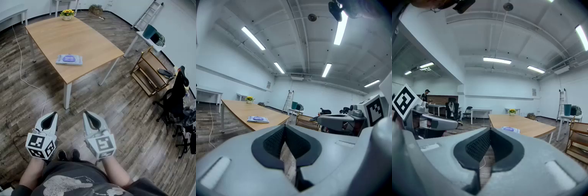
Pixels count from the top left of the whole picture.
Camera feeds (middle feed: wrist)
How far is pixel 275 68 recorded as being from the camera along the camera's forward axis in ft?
13.04

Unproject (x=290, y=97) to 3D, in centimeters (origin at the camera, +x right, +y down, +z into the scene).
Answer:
(-28.1, -1.6, 451.0)

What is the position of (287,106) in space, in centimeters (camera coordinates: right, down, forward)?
(-51.5, 70.9, 445.7)

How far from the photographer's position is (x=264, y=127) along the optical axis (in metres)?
0.44

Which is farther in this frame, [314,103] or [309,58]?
[314,103]

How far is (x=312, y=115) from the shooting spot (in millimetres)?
4032

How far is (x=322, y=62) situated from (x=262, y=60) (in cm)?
361.7

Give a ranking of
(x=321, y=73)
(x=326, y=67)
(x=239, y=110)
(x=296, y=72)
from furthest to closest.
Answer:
(x=296, y=72)
(x=321, y=73)
(x=326, y=67)
(x=239, y=110)

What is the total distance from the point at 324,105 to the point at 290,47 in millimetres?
4109

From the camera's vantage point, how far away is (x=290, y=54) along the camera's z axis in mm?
2631

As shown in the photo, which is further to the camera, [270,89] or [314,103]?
[270,89]

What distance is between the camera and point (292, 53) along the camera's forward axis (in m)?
2.55

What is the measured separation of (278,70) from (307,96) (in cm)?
303.1

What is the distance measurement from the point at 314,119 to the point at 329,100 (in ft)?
10.30

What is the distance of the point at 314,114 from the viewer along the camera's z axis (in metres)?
4.02

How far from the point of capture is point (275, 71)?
4.22 meters

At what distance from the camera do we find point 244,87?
2.54 m
